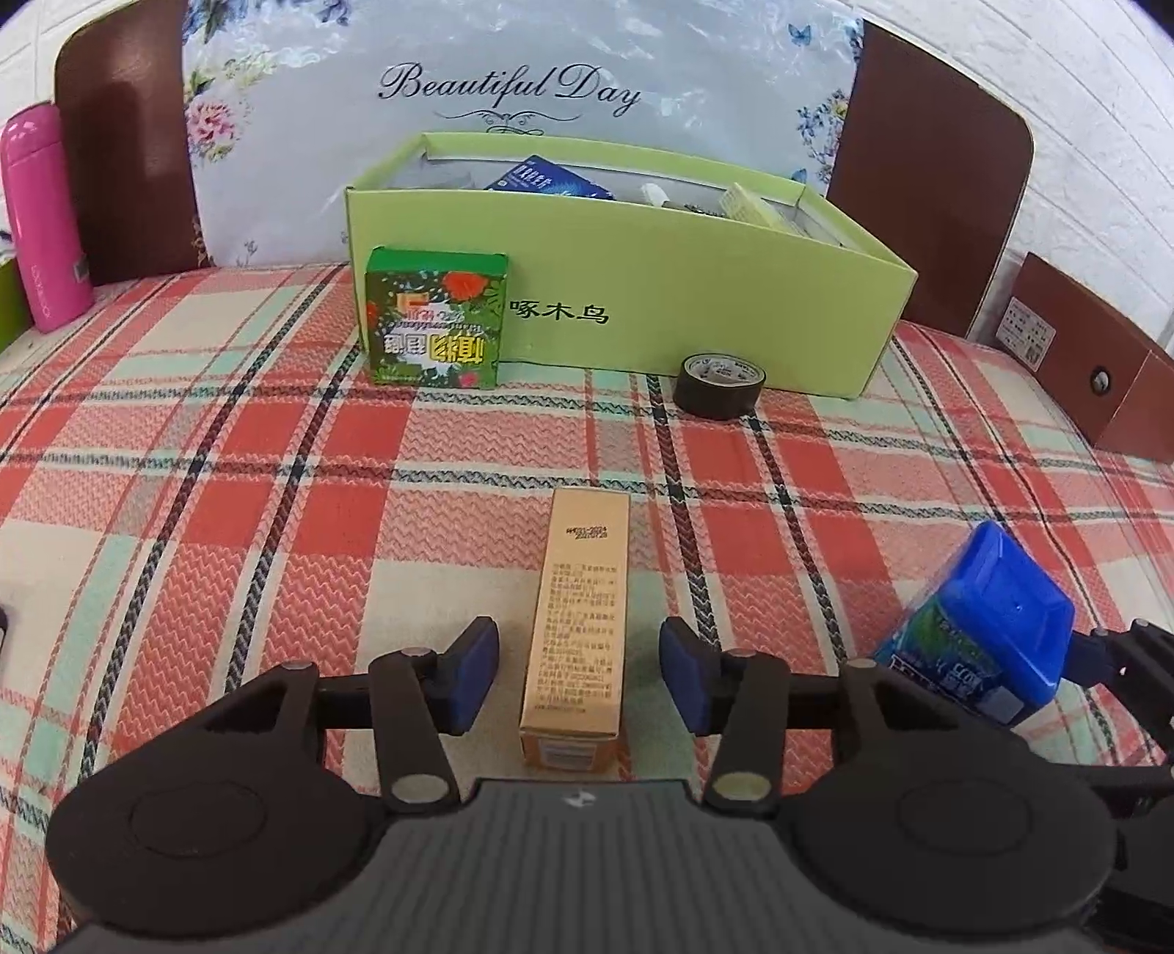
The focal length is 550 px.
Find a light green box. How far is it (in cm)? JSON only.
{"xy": [679, 282], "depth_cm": 23.2}
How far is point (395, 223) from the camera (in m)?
0.202
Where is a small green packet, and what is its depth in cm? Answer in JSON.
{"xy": [434, 306], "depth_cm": 21.5}
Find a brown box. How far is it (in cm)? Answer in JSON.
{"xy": [572, 693], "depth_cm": 11.7}
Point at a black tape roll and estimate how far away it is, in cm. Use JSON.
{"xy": [715, 385], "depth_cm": 24.3}
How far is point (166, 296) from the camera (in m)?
0.296
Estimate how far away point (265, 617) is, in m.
0.156
